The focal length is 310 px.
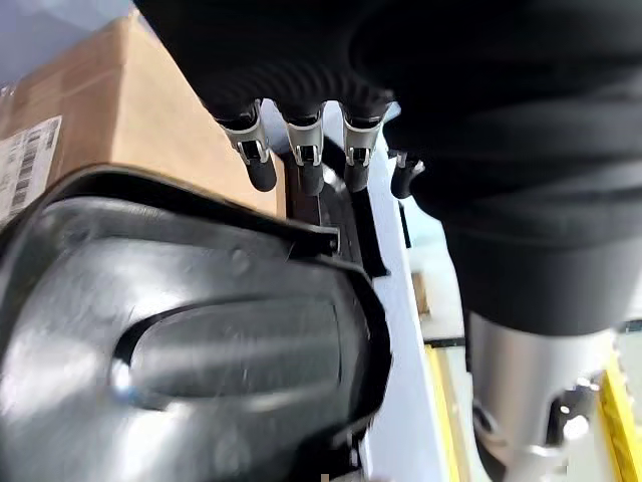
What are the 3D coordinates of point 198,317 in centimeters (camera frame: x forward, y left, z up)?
(18.3, 7.5, -3.4)

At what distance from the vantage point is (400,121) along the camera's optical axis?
6.4cm

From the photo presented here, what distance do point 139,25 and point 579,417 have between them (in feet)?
0.978

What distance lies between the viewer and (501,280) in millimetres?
60

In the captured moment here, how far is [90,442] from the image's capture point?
0.449 feet

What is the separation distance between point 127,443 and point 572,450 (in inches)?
6.78

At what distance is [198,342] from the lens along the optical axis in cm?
18.1

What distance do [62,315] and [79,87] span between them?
0.167m

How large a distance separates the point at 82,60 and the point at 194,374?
0.749ft

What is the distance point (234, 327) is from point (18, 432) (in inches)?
4.06

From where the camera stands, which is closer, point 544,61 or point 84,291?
point 544,61

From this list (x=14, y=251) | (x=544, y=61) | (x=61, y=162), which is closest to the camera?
(x=544, y=61)

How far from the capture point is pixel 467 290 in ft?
0.221

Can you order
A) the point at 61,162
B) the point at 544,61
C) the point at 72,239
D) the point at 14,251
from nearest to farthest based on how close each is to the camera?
the point at 544,61 → the point at 14,251 → the point at 72,239 → the point at 61,162

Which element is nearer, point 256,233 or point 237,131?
point 237,131

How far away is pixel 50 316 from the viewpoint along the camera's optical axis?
5.29 inches

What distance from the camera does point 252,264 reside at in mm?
220

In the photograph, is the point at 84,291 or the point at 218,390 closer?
the point at 84,291

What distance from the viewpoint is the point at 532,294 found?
5.7cm

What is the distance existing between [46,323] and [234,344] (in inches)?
3.63

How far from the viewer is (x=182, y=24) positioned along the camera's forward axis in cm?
6.6

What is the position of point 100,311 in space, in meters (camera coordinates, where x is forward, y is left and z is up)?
(0.148, 0.107, -0.024)

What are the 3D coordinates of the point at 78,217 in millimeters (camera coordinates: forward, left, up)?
(143, 113, 19)
